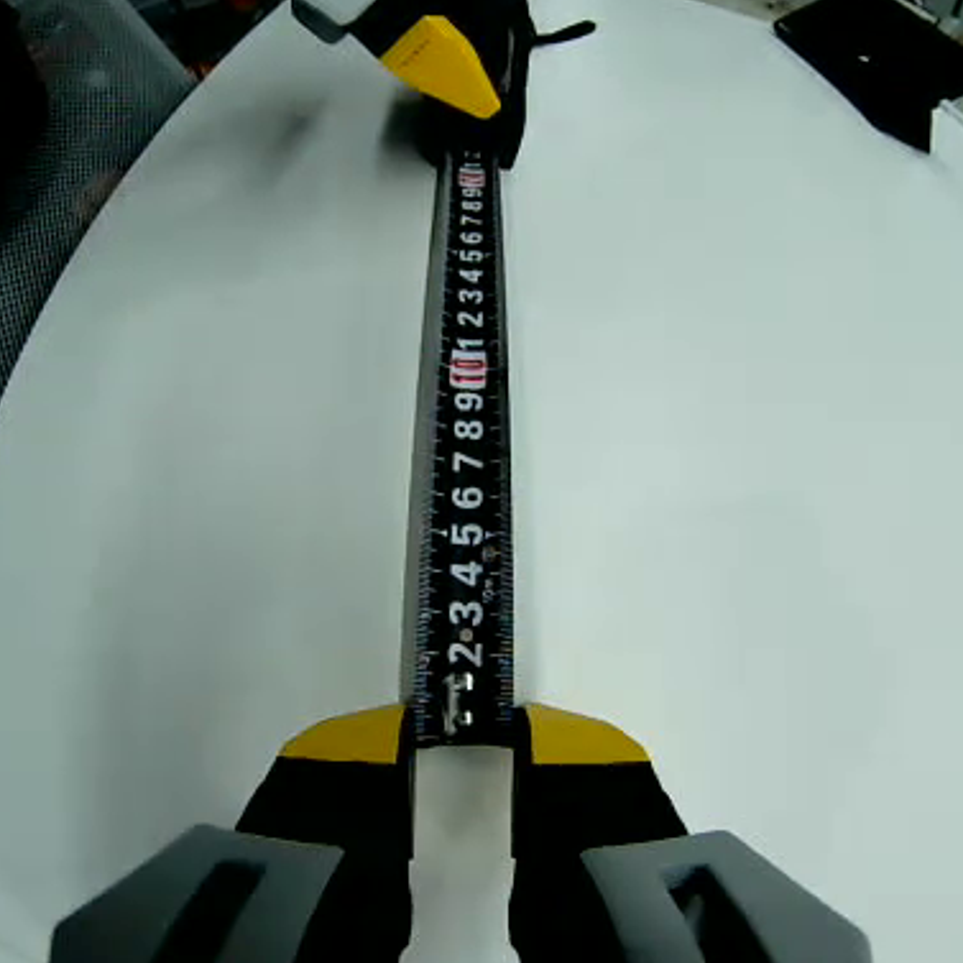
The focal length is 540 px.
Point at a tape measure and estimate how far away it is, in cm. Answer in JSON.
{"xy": [463, 576], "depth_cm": 12.4}
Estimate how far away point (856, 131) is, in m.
0.294
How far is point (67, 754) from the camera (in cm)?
11.2
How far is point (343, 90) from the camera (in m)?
0.269
